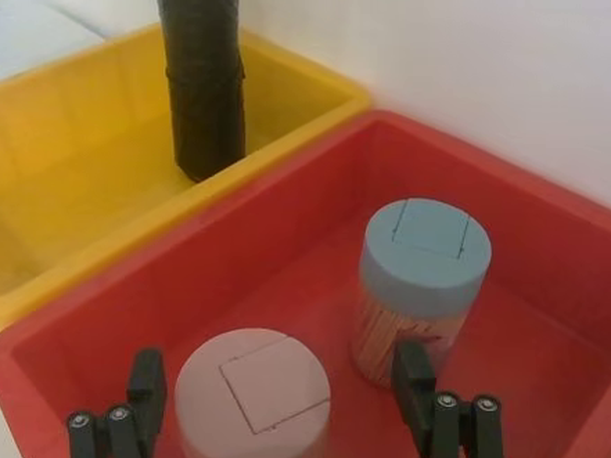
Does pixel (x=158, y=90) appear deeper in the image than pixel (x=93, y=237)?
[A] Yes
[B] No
A

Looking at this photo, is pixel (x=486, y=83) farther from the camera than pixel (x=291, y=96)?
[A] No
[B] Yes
A

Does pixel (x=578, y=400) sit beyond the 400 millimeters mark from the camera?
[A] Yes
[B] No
B

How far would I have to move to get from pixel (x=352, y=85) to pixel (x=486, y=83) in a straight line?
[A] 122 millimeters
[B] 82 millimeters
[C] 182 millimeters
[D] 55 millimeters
B

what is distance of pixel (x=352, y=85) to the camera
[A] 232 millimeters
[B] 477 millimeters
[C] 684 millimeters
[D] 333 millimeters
D

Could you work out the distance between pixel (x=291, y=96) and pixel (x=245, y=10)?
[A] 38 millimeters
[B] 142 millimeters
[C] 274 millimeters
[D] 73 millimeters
D

